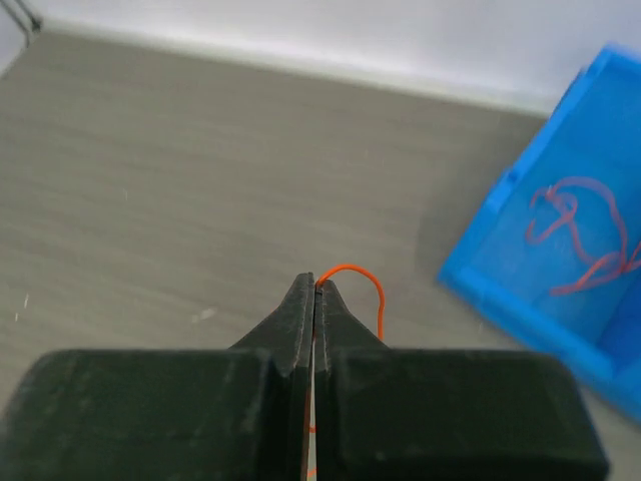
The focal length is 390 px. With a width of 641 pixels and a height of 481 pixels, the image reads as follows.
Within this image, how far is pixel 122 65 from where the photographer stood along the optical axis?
0.531 meters

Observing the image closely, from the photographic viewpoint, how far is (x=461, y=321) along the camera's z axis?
0.351 metres

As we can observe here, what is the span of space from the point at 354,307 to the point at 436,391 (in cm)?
33.5

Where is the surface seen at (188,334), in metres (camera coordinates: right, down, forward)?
(-0.124, 0.087, 0.363)

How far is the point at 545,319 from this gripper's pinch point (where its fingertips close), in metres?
0.229

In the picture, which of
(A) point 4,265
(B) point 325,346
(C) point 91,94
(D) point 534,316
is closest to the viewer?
(B) point 325,346

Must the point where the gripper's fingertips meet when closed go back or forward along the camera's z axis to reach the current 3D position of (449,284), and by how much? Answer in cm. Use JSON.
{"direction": "forward", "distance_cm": 19.6}

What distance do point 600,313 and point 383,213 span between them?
21.4cm

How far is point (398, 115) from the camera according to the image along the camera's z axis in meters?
0.459

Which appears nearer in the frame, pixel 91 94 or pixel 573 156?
pixel 573 156

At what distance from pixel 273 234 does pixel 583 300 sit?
29.5 centimetres

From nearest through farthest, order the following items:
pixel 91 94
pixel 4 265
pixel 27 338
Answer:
pixel 27 338 → pixel 4 265 → pixel 91 94

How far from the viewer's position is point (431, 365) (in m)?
0.034

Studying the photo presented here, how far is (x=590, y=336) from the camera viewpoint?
33.5 cm

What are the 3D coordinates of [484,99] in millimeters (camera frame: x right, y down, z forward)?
(193, -167, 464)

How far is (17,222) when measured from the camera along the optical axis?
43.0 cm

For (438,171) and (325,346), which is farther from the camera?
(438,171)

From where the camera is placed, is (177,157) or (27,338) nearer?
(27,338)

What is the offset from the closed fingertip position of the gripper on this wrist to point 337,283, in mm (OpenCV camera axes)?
(17, 23, 226)

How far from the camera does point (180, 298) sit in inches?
14.91

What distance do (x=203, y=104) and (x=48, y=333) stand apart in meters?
0.306

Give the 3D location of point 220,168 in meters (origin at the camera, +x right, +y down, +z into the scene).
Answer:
(-0.114, -0.080, 0.443)

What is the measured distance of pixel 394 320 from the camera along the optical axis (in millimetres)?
356

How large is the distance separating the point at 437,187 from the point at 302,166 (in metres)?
0.147

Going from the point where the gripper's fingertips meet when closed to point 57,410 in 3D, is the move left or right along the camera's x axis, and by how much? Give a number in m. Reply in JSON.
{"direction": "left", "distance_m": 0.019}

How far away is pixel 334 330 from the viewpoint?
93 millimetres

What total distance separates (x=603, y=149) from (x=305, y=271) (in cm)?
31.9
